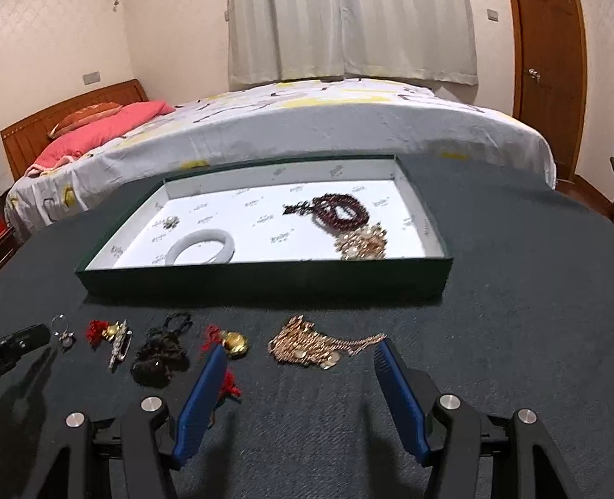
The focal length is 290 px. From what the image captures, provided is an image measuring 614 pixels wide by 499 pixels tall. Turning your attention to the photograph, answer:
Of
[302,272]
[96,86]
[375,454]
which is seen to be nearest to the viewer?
[375,454]

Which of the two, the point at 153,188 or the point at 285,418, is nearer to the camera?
the point at 285,418

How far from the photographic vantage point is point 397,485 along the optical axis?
0.308 feet

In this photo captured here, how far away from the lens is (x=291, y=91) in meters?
1.102

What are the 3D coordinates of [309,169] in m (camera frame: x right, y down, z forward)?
(0.003, -0.103, 0.356)

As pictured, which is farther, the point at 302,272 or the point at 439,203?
the point at 439,203

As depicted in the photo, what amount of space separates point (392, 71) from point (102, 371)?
77.73 inches

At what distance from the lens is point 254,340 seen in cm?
17.6

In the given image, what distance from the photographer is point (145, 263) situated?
0.859 feet

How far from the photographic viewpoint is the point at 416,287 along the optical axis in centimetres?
18.6

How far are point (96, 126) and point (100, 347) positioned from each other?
1.428m

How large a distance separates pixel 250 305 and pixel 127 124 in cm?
151.0

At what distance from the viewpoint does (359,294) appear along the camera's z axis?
0.194 m

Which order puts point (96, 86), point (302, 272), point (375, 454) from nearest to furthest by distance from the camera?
point (375, 454) → point (302, 272) → point (96, 86)

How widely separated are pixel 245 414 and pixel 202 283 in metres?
0.102

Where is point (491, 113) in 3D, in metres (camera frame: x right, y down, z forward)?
(0.451, -0.346, 0.533)

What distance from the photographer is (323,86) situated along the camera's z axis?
4.006 ft

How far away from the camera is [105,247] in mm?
259

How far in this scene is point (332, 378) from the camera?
0.149 meters

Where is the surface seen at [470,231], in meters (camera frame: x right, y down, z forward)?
(0.161, -0.021, 0.248)

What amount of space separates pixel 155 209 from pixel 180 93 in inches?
81.69

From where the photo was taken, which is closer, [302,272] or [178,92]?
[302,272]

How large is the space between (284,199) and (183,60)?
2158mm
